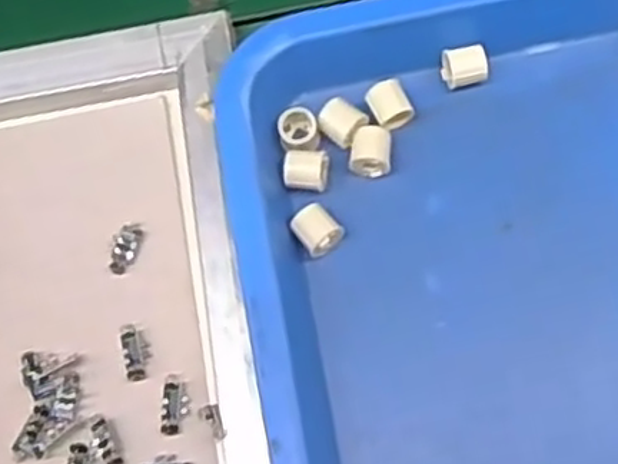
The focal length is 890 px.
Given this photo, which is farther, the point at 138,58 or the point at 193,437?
the point at 138,58

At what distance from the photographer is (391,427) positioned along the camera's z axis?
1.334 feet

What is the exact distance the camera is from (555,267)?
1.390ft

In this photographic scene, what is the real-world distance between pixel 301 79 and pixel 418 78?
0.200 feet

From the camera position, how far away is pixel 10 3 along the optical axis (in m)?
0.517

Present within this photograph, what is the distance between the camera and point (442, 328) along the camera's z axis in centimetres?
41.8

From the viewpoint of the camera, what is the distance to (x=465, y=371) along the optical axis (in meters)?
0.414

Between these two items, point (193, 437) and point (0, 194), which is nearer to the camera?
point (193, 437)

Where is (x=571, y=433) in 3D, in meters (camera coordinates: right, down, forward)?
(0.121, 0.092, 0.406)

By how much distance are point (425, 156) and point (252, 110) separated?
3.49 inches

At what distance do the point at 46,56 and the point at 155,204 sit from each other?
95 mm

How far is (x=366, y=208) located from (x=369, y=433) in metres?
0.108

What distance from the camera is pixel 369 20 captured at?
0.442 metres

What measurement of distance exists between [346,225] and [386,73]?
83 mm

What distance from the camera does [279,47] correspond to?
43.1cm

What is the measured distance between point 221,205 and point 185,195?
28 mm

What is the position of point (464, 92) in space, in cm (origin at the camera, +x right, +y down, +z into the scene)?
(7.9, -7.1, 45.1)

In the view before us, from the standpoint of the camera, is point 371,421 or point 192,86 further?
point 192,86

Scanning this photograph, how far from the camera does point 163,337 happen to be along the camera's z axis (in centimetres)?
42.8

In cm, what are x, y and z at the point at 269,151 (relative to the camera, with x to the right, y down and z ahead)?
(-1.9, -3.9, 43.0)

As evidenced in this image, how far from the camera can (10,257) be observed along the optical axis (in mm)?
452
